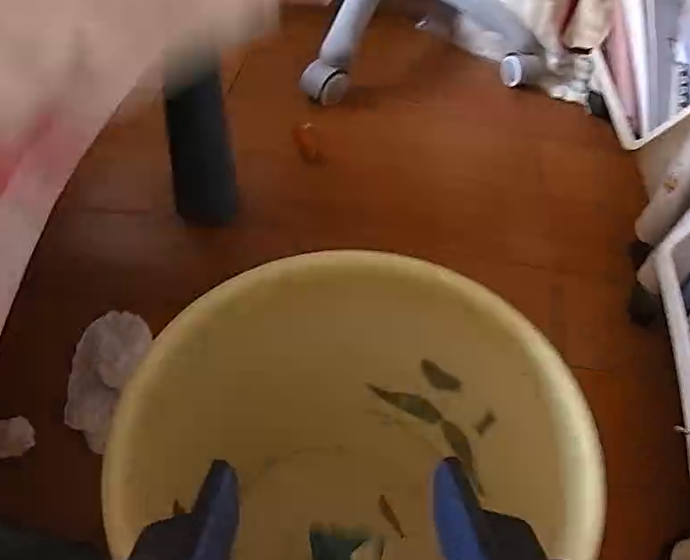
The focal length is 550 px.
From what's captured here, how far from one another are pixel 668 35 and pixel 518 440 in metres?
0.56

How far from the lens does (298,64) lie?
755mm

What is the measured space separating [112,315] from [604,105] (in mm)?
736

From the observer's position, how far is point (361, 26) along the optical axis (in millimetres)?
672

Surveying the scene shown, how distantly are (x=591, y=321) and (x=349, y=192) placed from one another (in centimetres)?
30.3

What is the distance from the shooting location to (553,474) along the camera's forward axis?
0.761 ft

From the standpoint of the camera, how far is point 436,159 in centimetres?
66.2

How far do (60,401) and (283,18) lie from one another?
68.4cm

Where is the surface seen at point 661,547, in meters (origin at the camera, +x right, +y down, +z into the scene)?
(0.299, 0.240, 0.404)

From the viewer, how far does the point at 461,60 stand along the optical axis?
31.66 inches

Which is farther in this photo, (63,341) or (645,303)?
(645,303)

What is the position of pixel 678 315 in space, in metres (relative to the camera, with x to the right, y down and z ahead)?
(0.289, 0.023, 0.412)

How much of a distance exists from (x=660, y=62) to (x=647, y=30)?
0.04 m

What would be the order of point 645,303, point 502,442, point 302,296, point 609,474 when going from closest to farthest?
1. point 302,296
2. point 502,442
3. point 609,474
4. point 645,303

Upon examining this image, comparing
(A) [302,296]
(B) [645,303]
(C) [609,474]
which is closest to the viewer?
(A) [302,296]

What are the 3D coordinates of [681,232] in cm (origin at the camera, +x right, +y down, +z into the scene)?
(32.2, -5.3, 45.5)

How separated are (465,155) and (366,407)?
43.6 cm

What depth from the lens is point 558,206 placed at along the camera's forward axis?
642 millimetres

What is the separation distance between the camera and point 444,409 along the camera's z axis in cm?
31.7

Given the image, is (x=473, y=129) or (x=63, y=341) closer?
(x=63, y=341)

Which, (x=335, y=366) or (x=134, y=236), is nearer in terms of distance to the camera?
(x=335, y=366)

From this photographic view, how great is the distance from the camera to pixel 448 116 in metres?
0.72

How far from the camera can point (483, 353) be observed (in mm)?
265
